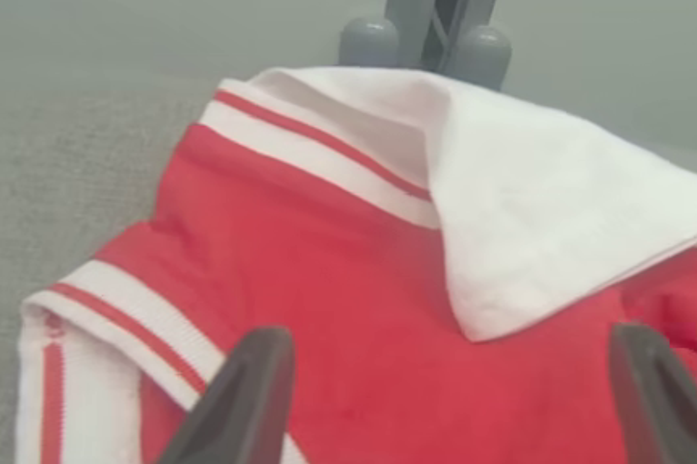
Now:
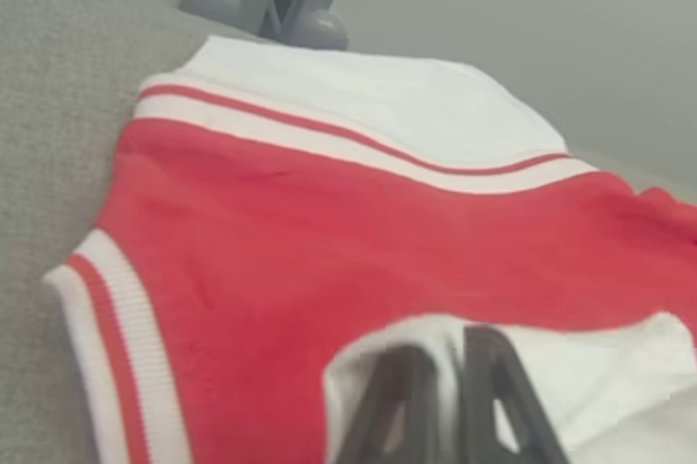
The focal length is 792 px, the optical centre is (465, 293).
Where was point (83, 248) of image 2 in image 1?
moved
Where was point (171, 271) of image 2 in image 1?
moved
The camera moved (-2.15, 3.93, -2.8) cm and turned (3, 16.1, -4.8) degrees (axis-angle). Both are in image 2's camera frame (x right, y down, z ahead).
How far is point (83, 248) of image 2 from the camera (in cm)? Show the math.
Match in image 1: it moved, so can't triangulate
Depth by eye ≈ 15.0 cm
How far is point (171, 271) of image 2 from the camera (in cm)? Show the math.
Match in image 1: it moved, so can't triangulate
Depth by eye ≈ 15.6 cm
